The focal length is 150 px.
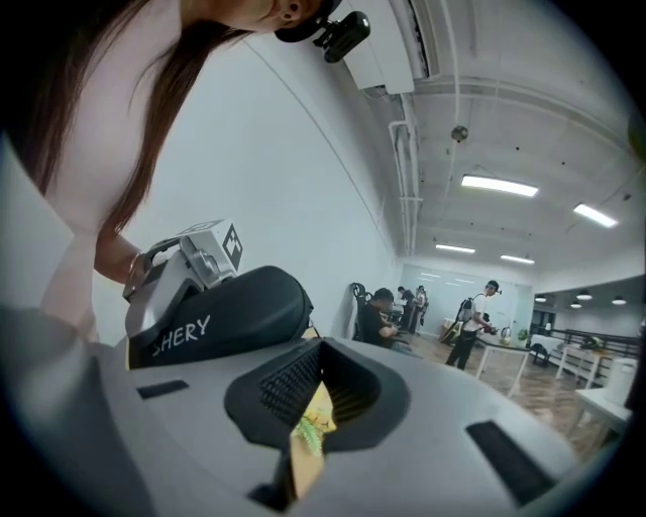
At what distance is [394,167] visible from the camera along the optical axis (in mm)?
2435

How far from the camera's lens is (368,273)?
240.4 centimetres

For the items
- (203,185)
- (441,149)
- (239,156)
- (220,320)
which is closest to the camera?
(220,320)

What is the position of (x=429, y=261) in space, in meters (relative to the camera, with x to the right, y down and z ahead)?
(3.639, -0.038, 4.624)

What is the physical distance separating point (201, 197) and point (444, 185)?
3.972m

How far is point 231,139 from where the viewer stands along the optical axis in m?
0.494

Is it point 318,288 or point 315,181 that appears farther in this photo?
point 318,288

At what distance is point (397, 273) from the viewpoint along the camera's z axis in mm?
5040

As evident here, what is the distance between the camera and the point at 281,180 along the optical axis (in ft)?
2.519

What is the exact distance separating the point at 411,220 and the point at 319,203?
2759 millimetres

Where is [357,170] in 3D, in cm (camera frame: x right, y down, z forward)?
(38.6, -103.4, 154.1)

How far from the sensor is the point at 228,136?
0.479 meters

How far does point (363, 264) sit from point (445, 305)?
3917 millimetres

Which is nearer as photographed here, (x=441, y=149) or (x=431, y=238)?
(x=441, y=149)

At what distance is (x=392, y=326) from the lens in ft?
4.783

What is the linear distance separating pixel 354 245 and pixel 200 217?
153.0cm

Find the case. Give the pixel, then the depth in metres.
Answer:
(217, 308), 0.079 metres

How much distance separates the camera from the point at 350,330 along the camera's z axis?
2149 millimetres
